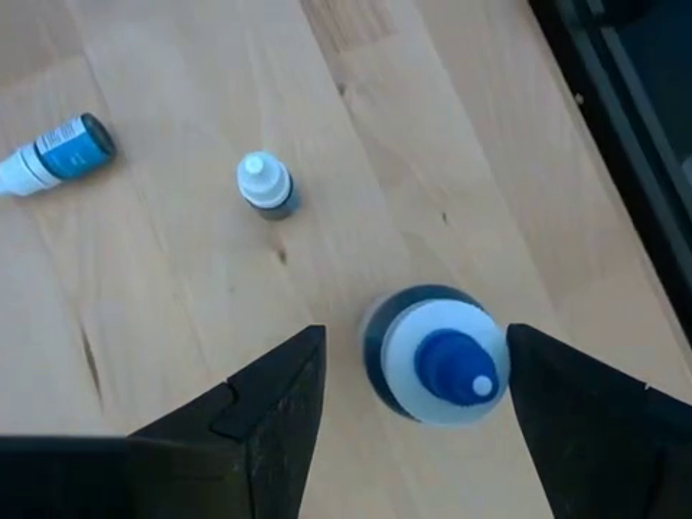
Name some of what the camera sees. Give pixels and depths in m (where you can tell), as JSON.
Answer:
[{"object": "small white-capped bottle", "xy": [267, 183], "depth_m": 0.166}, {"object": "black frame rail", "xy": [645, 159], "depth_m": 0.210}, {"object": "blue-tipped food coloring bottle", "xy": [436, 359]}]

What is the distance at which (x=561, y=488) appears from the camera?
0.077 m

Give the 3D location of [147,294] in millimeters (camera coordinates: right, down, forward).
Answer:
(-83, 15, 197)

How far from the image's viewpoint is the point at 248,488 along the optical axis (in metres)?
0.062

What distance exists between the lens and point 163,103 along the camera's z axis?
0.207m

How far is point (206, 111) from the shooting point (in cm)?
20.7

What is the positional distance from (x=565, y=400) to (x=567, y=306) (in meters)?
0.144

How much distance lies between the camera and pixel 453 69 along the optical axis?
0.705 feet

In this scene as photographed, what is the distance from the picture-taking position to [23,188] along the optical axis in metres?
0.189

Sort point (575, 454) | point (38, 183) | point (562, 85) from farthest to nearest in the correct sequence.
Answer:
point (562, 85)
point (38, 183)
point (575, 454)

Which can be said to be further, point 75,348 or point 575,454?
point 75,348

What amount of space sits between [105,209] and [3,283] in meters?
0.050

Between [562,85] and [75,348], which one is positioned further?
[562,85]

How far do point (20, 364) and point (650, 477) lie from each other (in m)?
0.218

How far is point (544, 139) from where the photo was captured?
0.213 meters

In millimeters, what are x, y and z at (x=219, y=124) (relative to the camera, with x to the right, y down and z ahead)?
(-55, -59, 207)

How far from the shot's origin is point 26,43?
20.7 centimetres

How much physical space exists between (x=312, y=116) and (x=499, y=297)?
0.116 m
